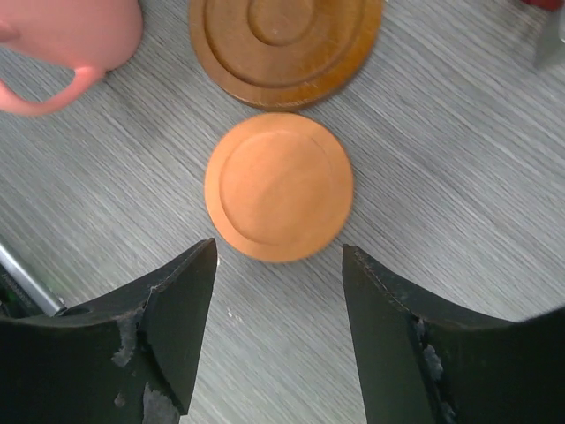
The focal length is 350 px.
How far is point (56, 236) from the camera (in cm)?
23.7
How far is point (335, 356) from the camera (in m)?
0.205
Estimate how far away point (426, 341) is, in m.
0.062
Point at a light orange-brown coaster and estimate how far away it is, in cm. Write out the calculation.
Pixel: (280, 185)
Edges: (204, 182), (353, 192)
Apparent size = √((353 − 204)² + (192 − 182)²) = 149 px
Actual size ≈ 8.7 cm
Distance from the camera = focal length × actual size / apparent size = 350 × 8.7 / 149 = 20.4 cm
